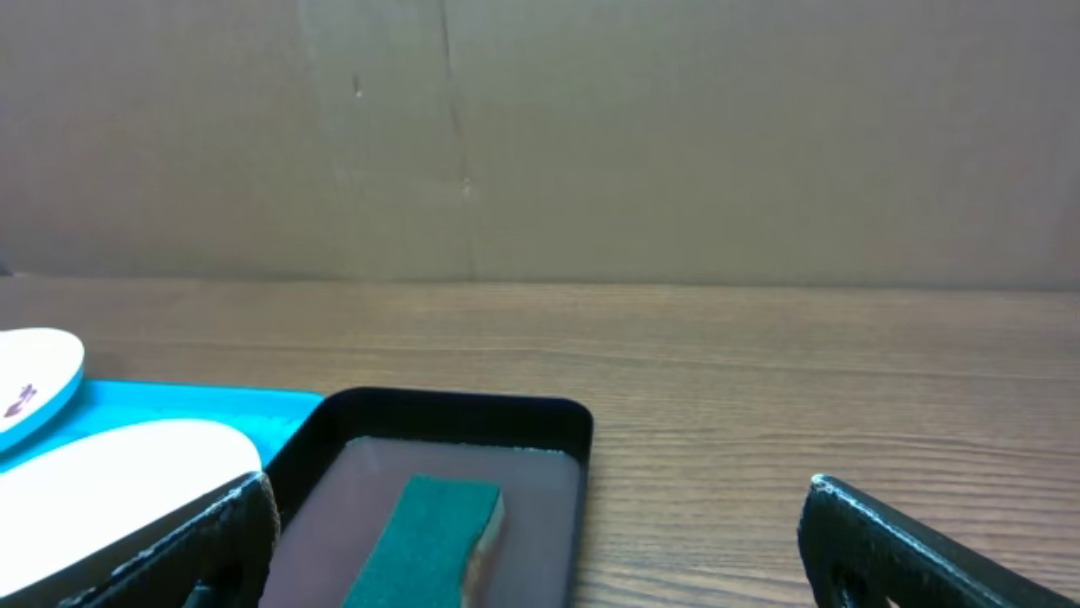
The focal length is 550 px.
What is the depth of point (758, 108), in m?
0.521
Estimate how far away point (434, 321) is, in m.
0.566
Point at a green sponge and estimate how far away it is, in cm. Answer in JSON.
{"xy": [422, 568], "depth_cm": 25.9}
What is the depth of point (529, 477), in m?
0.352
